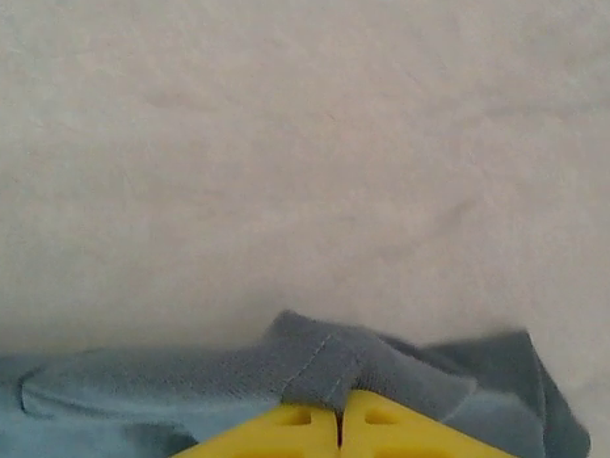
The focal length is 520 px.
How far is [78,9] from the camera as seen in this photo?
29.4 centimetres

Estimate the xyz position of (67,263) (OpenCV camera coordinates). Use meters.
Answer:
(-0.123, 0.018, 0.273)

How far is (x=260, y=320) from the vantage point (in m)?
0.278

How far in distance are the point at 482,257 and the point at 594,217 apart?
3.09 inches

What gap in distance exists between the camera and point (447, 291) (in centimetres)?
28.9

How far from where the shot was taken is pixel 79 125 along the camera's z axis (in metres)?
0.284

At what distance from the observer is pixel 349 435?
0.074m

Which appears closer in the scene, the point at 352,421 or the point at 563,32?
the point at 352,421

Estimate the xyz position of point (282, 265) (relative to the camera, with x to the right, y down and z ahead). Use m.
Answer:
(-0.012, 0.020, 0.283)

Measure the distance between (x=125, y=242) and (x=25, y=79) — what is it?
10.5cm

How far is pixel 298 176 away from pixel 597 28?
8.72 inches

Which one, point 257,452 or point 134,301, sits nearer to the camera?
point 257,452

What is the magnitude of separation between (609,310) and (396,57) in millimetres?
198

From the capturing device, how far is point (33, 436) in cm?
23.3

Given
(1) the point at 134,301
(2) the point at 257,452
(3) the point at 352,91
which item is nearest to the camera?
(2) the point at 257,452

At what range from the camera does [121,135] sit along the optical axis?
286 mm

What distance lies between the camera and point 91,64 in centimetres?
29.0

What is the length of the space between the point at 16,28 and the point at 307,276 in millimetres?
211

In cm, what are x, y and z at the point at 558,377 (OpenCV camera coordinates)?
(14.6, 8.5, 28.8)

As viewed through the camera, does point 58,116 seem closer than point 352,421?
No

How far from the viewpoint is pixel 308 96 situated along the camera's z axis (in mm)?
299

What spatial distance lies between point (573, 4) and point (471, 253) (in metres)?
0.182

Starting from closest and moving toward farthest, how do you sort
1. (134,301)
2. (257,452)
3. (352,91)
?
(257,452), (134,301), (352,91)
